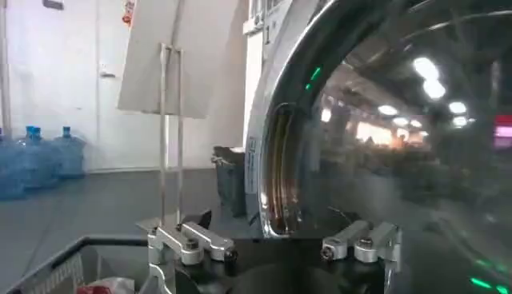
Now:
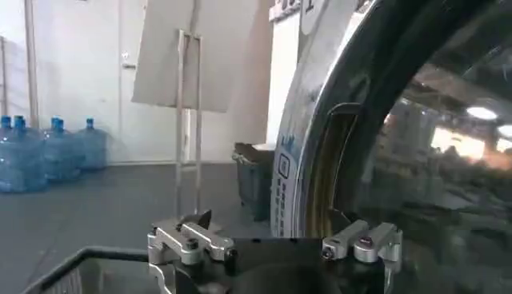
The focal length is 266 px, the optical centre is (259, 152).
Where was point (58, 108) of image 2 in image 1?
[31, 116]
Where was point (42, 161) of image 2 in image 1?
[18, 169]
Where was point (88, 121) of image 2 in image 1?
[64, 128]
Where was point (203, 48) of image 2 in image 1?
[183, 60]
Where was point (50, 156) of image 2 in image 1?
[26, 164]
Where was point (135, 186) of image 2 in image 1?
[116, 191]
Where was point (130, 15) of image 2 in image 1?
[108, 25]
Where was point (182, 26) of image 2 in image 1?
[164, 39]
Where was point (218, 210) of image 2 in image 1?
[199, 210]
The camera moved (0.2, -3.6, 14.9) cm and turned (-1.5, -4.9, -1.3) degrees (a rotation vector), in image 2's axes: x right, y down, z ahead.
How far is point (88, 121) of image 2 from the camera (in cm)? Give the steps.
Match in image 1: (64, 128)
Lens distortion: small
Corrected for the turn = (64, 128) rotated by (1.5, 4.9, 1.3) degrees = (97, 119)
Disparity in x = 97 − 88 = 9 px, too small to triangulate
Estimated depth ≈ 272.2 cm
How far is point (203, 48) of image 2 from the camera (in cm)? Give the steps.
Match in image 1: (183, 60)
Lens distortion: small
Corrected for the turn = (183, 60) rotated by (1.5, 4.9, 1.3) degrees = (209, 53)
Disparity in x = 209 − 203 = 6 px, too small to triangulate
Estimated depth ≈ 141.9 cm
